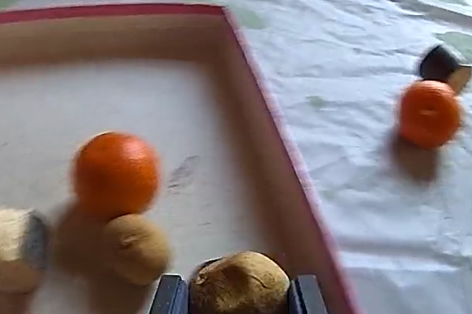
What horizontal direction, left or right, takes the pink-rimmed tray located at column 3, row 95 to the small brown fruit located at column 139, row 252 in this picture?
right
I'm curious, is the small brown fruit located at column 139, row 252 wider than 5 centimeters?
Nope.
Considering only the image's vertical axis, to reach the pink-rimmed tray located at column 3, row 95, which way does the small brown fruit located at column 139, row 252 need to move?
up
